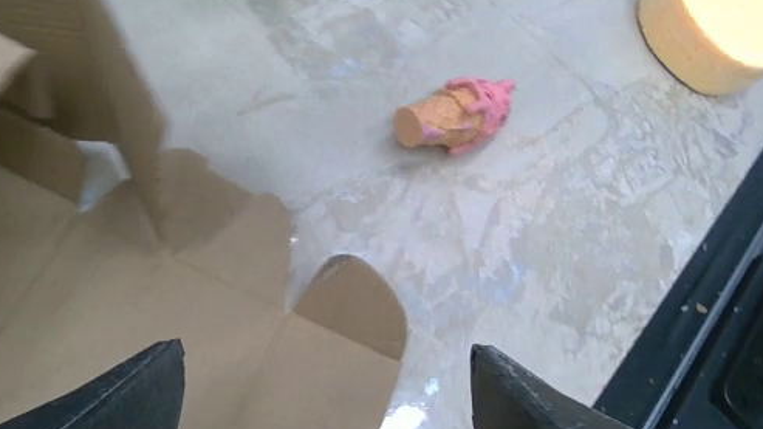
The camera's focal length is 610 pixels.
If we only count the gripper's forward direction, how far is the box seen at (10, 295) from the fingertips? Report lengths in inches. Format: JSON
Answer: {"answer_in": 2.7}
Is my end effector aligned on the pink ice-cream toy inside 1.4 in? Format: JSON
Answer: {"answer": false}
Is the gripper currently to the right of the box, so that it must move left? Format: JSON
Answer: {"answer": true}
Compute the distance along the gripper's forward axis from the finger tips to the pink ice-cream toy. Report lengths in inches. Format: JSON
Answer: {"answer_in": 7.3}
